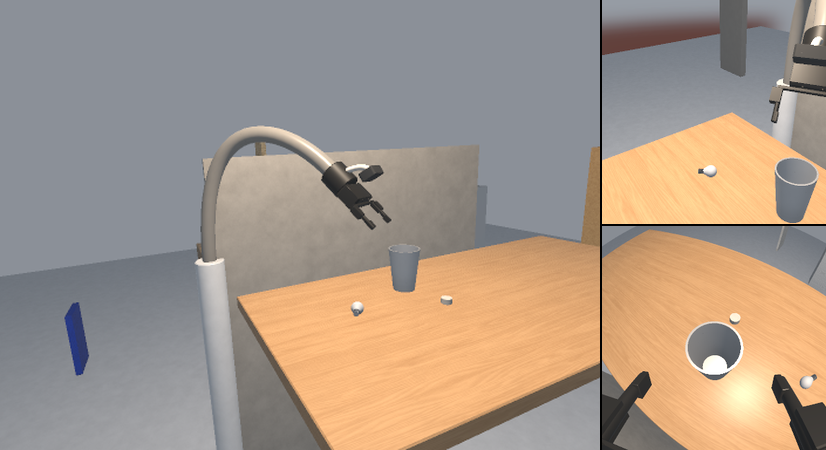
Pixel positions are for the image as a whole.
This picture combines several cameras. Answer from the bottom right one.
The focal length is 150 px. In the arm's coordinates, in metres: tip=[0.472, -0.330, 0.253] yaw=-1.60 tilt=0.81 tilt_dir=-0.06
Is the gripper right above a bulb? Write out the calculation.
Bulb: pixel (807, 381)
Spot straight below the gripper: (713, 396)
Error right in the image ≈ 0.174 m
Error up in the image ≈ 0.013 m
Image right, in the arm's axes = (cos(yaw), sin(yaw)) = (cos(-1.60), sin(-1.60)) = (-0.029, -1.000)
Image up, in the arm's axes = (-sin(yaw), cos(yaw)) = (1.000, -0.029)
Move = error right × image right + error up × image up = 0.174 × (-0.029, -1.000) + 0.013 × (1.000, -0.029) = (0.008, -0.174) m
Goal = tip + move = (0.472, -0.330) + (0.008, -0.174) = (0.480, -0.504) m
Distance to move = √(0.008² + (-0.174)²) = 0.174 m
Lined up (within 0.02 m)? 0.174 ≥ 0.02, so no
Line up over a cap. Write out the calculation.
Cap: pixel (735, 319)
Spot straight below the gripper: (713, 396)
Error right in the image ≈ 0.041 m
Error up in the image ≈ 0.154 m
Image right, in the arm's axes = (cos(yaw), sin(yaw)) = (cos(-1.60), sin(-1.60)) = (-0.029, -1.000)
Image up, in the arm's axes = (-sin(yaw), cos(yaw)) = (1.000, -0.029)
Move = error right × image right + error up × image up = 0.041 × (-0.029, -1.000) + 0.154 × (1.000, -0.029) = (0.153, -0.045) m
Goal = tip + move = (0.472, -0.330) + (0.153, -0.045) = (0.625, -0.375) m
Distance to move = √(0.153² + (-0.045)²) = 0.159 m
Lined up to begin with (within 0.02 m)? 0.159 ≥ 0.02, so no
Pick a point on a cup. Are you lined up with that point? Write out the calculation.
Cup: pixel (714, 349)
Spot straight below the gripper: (713, 396)
Error right in the image ≈ 0.001 m
Error up in the image ≈ 0.078 m
Image right, in the arm's axes = (cos(yaw), sin(yaw)) = (cos(-1.60), sin(-1.60)) = (-0.029, -1.000)
Image up, in the arm's axes = (-sin(yaw), cos(yaw)) = (1.000, -0.029)
Move = error right × image right + error up × image up = 0.001 × (-0.029, -1.000) + 0.078 × (1.000, -0.029) = (0.078, -0.003) m
Goal = tip + move = (0.472, -0.330) + (0.078, -0.003) = (0.550, -0.333) m
Distance to move = √(0.078² + (-0.003)²) = 0.078 m
Lined up (within 0.02 m)? 0.078 ≥ 0.02, so no
